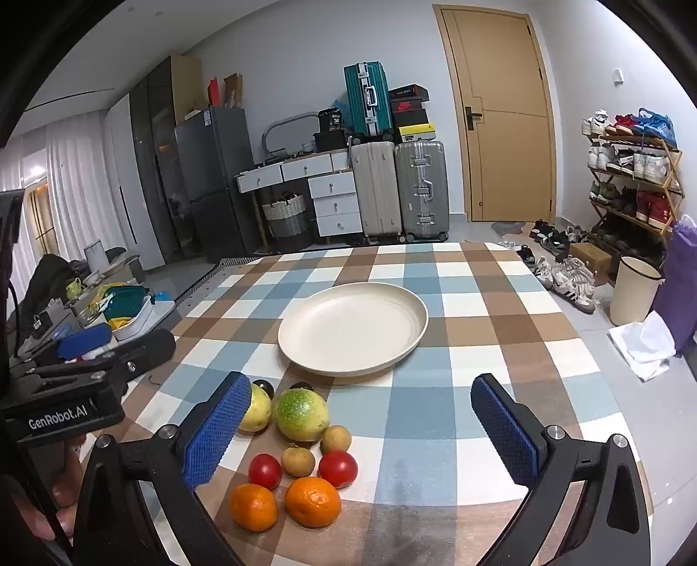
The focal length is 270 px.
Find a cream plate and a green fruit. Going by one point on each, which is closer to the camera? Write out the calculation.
Cream plate: pixel (354, 329), depth: about 36.4 cm
Green fruit: pixel (301, 413), depth: about 20.4 cm
Comparison: 20.4 < 36.4
Answer: green fruit
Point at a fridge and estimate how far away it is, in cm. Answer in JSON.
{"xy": [214, 146], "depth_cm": 167.0}
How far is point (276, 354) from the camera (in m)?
0.344
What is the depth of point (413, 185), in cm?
169.3
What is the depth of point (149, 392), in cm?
28.5
